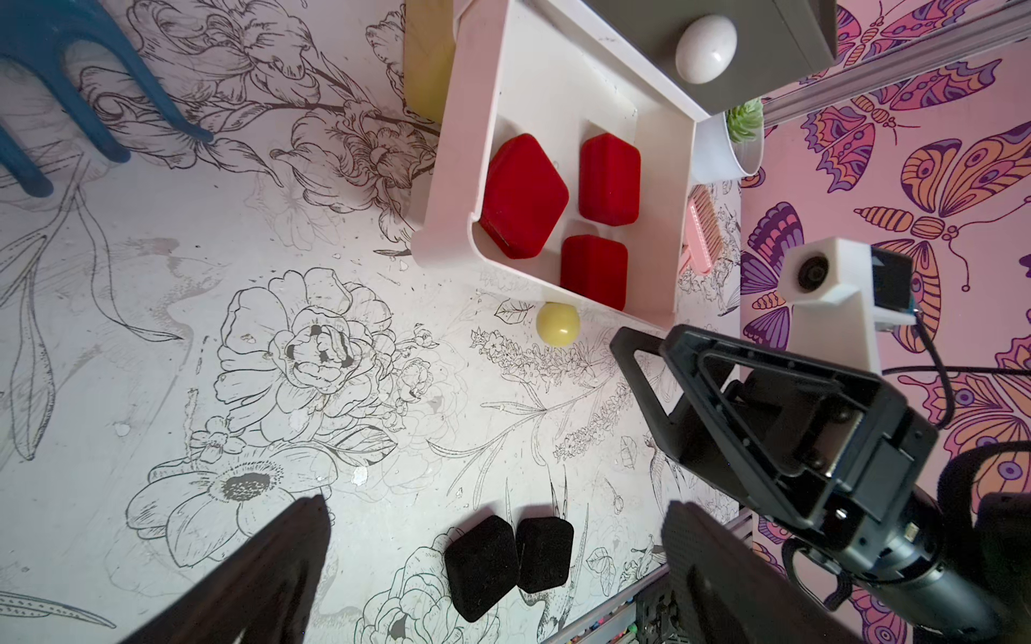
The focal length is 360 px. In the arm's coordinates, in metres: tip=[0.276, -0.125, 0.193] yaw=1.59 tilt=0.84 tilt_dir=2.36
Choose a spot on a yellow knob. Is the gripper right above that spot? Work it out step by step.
Yellow knob: at (556, 318)
Going straight down, the gripper lands at: (322, 414)
Gap right in the image ≈ 0.109 m
Gap up in the image ≈ 0.059 m
Image right, in the arm's axes = (cos(yaw), sin(yaw)) = (cos(1.59), sin(1.59)) = (-0.019, 1.000)
Image up, in the arm's axes = (-sin(yaw), cos(yaw)) = (-1.000, -0.019)
Move = gap right × image right + gap up × image up = 0.109 × (-0.019, 1.000) + 0.059 × (-1.000, -0.019) = (-0.061, 0.108) m
Goal = tip + move = (0.276, -0.125) + (-0.061, 0.108) = (0.215, -0.017) m
Distance to move = √((-0.061)² + 0.108²) = 0.124 m
Lined up (within 0.02 m)? 0.124 ≥ 0.02, so no
